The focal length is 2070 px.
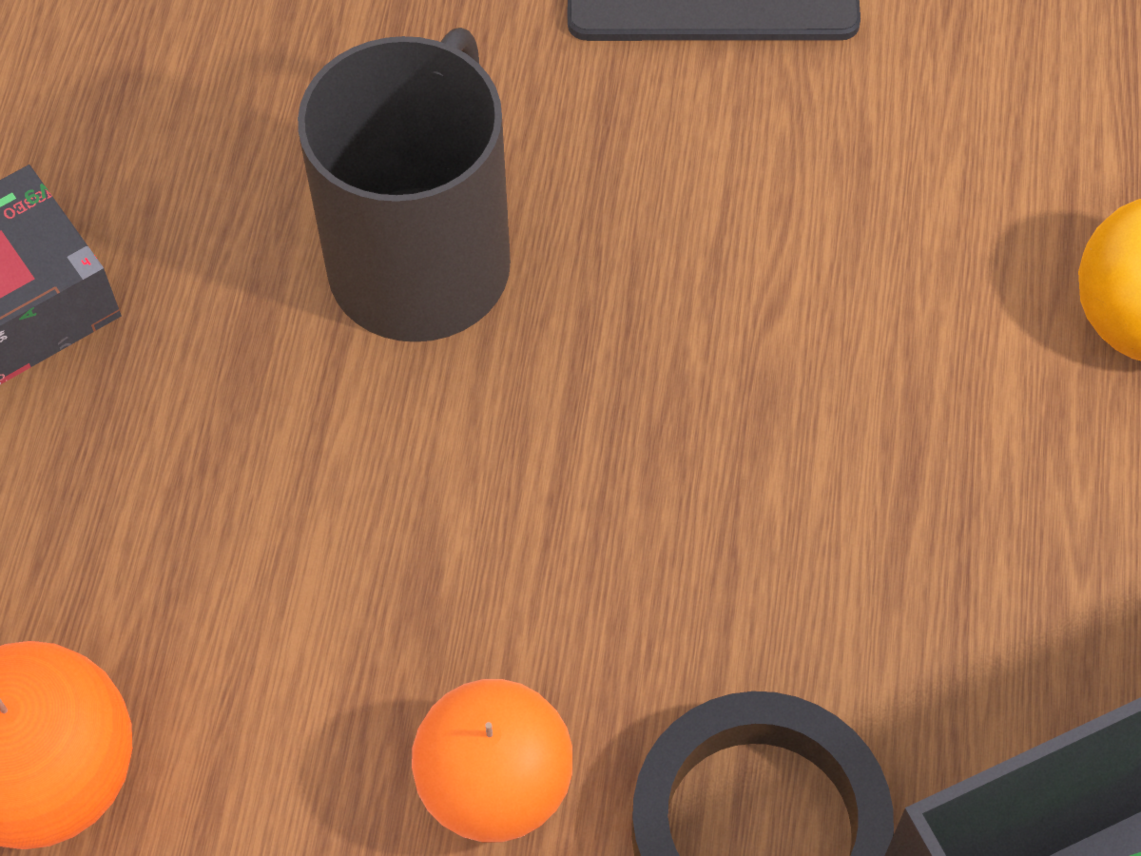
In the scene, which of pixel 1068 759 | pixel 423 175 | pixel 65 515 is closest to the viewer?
pixel 1068 759

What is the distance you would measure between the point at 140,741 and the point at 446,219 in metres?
0.255

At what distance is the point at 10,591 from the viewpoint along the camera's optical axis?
903 mm

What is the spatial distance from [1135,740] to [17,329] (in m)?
0.512

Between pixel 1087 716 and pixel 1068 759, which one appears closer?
pixel 1068 759

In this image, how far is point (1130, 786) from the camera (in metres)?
0.794

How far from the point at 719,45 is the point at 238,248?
26.3 centimetres

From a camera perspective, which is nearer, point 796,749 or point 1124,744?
point 1124,744

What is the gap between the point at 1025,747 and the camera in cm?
86.6

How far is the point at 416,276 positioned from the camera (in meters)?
0.913

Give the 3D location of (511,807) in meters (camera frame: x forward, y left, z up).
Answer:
(0.805, 0.023, -0.147)

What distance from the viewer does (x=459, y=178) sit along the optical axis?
868mm

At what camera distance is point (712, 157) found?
1.011 metres

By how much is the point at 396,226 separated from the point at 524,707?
21.2 centimetres

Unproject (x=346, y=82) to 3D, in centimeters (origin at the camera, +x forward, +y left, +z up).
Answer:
(91.2, 9.9, 15.2)

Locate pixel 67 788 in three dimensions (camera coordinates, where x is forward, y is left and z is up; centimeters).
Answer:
(79.9, 19.4, -13.9)

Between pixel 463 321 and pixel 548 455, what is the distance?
0.077m

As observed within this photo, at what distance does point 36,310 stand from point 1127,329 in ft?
1.589

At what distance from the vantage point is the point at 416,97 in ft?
3.072

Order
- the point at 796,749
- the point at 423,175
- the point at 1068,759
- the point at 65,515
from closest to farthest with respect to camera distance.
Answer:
the point at 1068,759 < the point at 796,749 < the point at 65,515 < the point at 423,175

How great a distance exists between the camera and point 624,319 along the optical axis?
3.174ft

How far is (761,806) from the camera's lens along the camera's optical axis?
855mm

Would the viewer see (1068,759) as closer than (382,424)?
Yes
